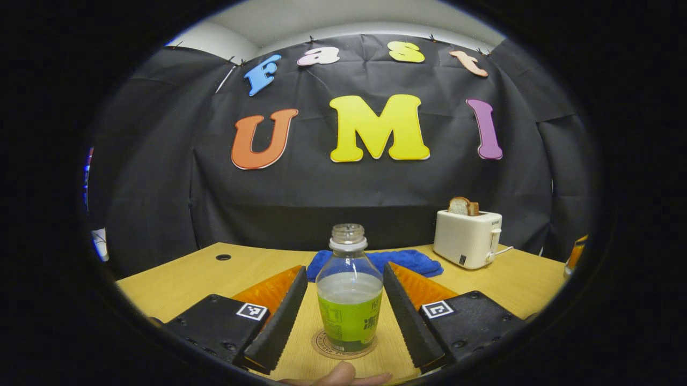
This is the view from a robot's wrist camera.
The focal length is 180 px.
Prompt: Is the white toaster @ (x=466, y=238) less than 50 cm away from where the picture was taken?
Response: yes

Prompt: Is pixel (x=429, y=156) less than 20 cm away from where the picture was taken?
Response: no

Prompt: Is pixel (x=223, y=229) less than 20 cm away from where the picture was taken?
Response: no

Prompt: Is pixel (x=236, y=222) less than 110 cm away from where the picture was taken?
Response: yes

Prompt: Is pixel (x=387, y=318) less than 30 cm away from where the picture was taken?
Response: yes

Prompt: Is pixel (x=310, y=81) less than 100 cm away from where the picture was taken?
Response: yes

